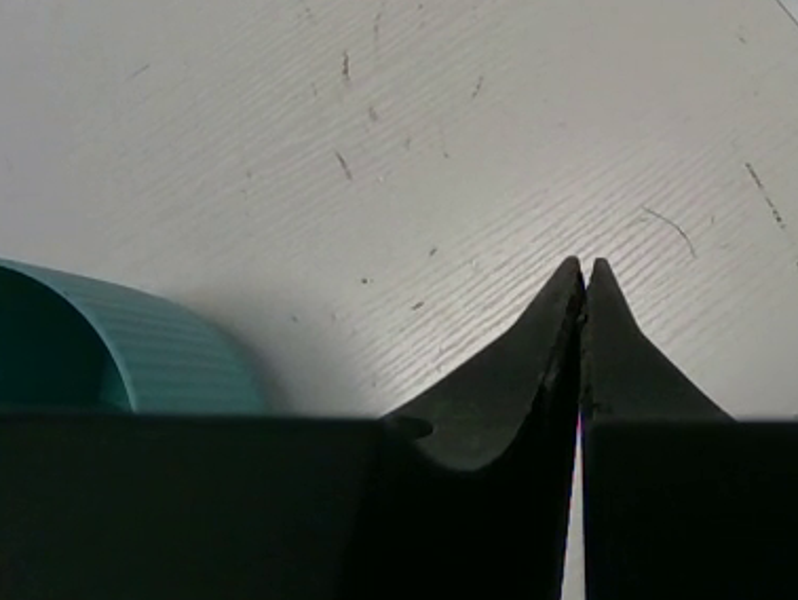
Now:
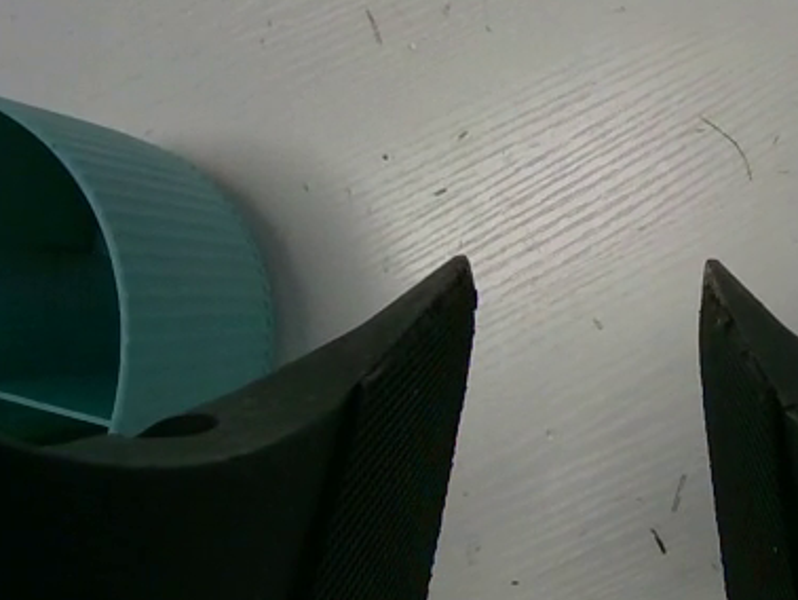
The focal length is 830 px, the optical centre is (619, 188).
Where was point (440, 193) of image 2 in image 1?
[417, 306]
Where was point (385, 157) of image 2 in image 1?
[364, 281]
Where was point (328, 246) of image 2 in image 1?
[318, 369]
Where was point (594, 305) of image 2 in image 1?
hidden
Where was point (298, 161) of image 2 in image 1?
[285, 295]
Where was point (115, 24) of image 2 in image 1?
[107, 192]
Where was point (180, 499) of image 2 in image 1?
on the gripper
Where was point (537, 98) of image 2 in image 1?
[496, 210]
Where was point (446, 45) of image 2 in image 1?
[410, 174]
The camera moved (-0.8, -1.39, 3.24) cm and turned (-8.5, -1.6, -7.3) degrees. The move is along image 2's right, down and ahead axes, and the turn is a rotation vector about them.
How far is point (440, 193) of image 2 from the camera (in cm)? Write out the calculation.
In image 1: (417, 306)
Lens distortion: small
Without the rotation = (417, 306) rotated by (8.5, 1.6, 7.3) degrees = (437, 157)
Parallax in y = 157 - 193 = -36 px
Pixels from centre = 157 - 188 = -31 px
Depth = (focal length × move down - pixels from centre × move ahead) / parallax = (830 × (-1.39) - (-31) × 3.24) / (-36) = (-1153.7 - (-100.44)) / (-36) = -1053.26 / (-36) = 29.3 cm
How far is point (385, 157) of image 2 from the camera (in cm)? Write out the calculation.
In image 1: (364, 281)
Lens distortion: small
Without the rotation = (364, 281) rotated by (8.5, 1.6, 7.3) degrees = (388, 126)
Parallax in y = 126 - 157 = -31 px
Pixels from centre = 126 - 188 = -62 px
Depth = (focal length × move down - pixels from centre × move ahead) / parallax = (830 × (-1.39) - (-62) × 3.24) / (-31) = (-1153.7 - (-200.88)) / (-31) = -952.82 / (-31) = 30.7 cm
